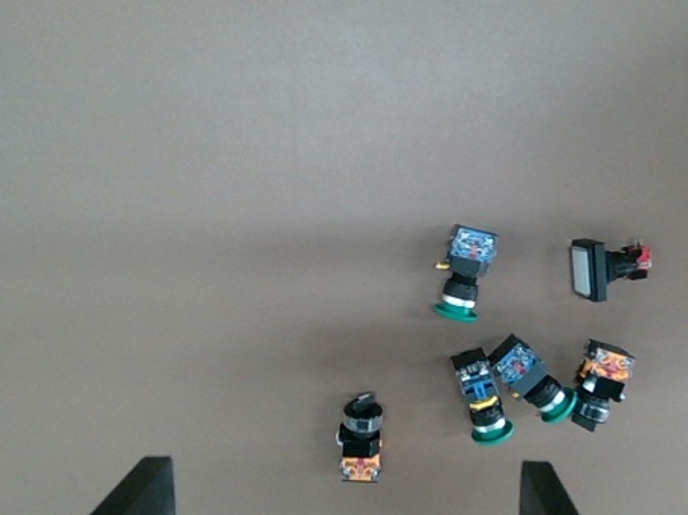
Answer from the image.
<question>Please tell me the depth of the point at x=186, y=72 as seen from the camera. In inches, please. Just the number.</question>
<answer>19.4</answer>
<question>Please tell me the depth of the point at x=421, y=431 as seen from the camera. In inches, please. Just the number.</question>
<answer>21.2</answer>
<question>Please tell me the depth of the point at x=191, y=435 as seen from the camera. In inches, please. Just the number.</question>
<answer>21.8</answer>
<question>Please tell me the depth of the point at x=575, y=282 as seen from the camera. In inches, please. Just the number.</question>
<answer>19.5</answer>
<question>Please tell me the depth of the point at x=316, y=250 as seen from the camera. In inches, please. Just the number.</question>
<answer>20.2</answer>
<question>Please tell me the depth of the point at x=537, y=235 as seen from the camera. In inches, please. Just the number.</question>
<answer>19.6</answer>
